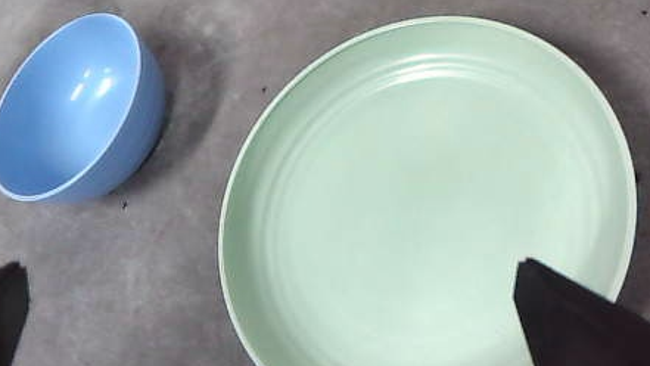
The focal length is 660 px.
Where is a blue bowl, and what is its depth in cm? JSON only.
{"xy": [77, 120], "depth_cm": 49.4}
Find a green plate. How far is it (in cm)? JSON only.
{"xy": [444, 149], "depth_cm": 33.3}
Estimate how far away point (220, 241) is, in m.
0.34
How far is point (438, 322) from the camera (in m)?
0.30
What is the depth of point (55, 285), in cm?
44.5
